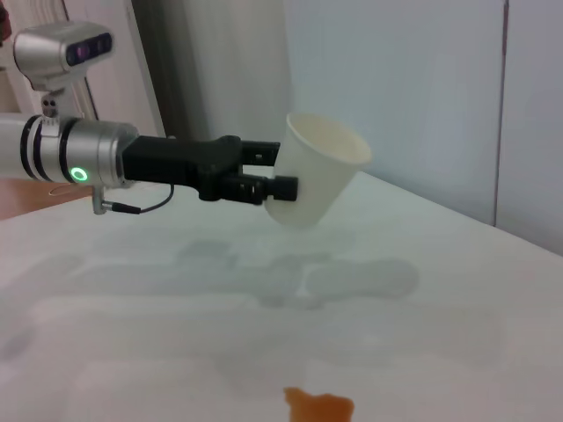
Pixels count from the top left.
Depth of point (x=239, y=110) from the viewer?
56.9 in.
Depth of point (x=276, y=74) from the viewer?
47.2 in.
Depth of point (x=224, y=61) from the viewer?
56.8 in.
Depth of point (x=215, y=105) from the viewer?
63.1 in.
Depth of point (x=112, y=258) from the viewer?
24.4 in.
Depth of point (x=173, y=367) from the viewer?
17.1 in.
